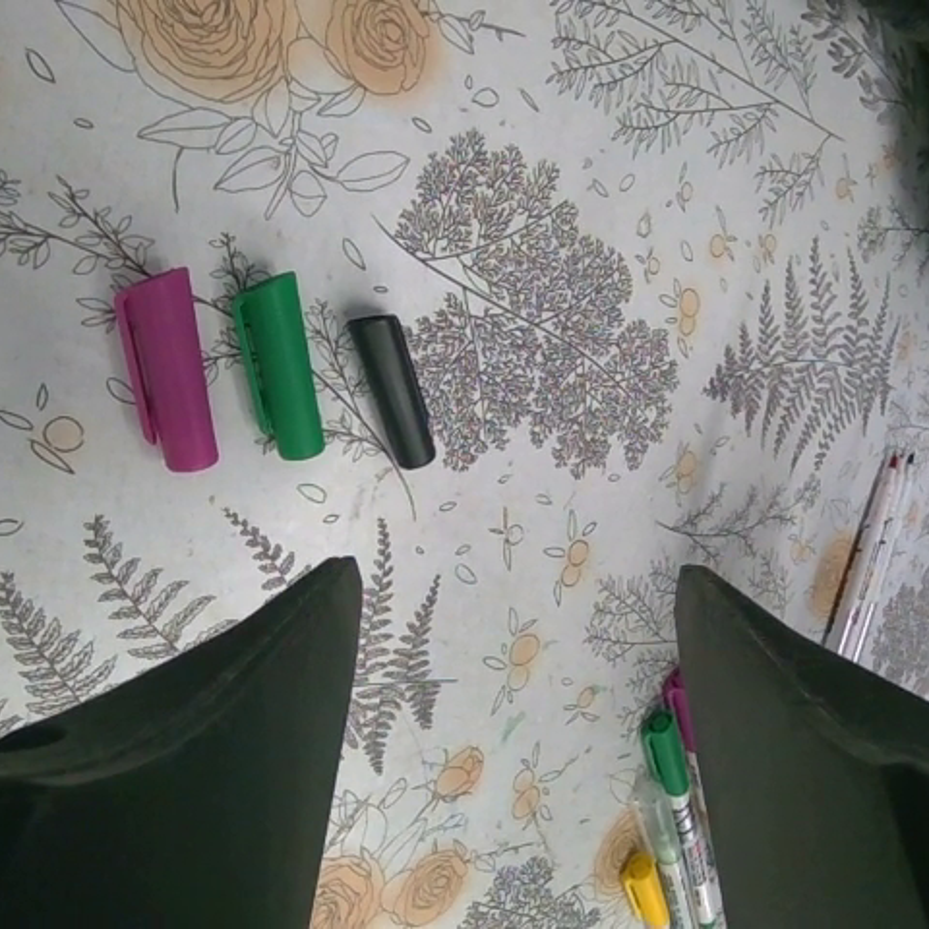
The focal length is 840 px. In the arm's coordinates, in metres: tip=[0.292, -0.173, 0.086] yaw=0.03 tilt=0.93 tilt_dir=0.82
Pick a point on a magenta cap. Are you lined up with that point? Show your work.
Magenta cap: at (157, 300)
Spot straight below the gripper: (303, 486)
Error right in the image ~ -0.035 m
Error up in the image ~ 0.047 m
Image right, in the arm's axes = (cos(yaw), sin(yaw)) = (cos(0.03), sin(0.03)) = (1.000, 0.030)
Image up, in the arm's axes = (-sin(yaw), cos(yaw)) = (-0.030, 1.000)
Move = error right * image right + error up * image up = -0.035 * (1.000, 0.030) + 0.047 * (-0.030, 1.000) = (-0.036, 0.046) m
New position = tip + move = (0.292, -0.173) + (-0.036, 0.046) = (0.256, -0.127) m
Distance to move = sqrt((-0.036)**2 + 0.046**2) = 0.058 m
Lined up (within 0.02 m)? 0.058 >= 0.02, so no
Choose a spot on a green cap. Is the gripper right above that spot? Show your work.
Green cap: at (664, 744)
Spot straight below the gripper: (303, 486)
Error right in the image ~ 0.141 m
Error up in the image ~ -0.132 m
Image right, in the arm's axes = (cos(yaw), sin(yaw)) = (cos(0.03), sin(0.03)) = (1.000, 0.030)
Image up, in the arm's axes = (-sin(yaw), cos(yaw)) = (-0.030, 1.000)
Move = error right * image right + error up * image up = 0.141 * (1.000, 0.030) + (-0.132) * (-0.030, 1.000) = (0.145, -0.128) m
New position = tip + move = (0.292, -0.173) + (0.145, -0.128) = (0.437, -0.301) m
Distance to move = sqrt(0.145**2 + (-0.128)**2) = 0.193 m
Lined up (within 0.02 m)? 0.193 >= 0.02, so no
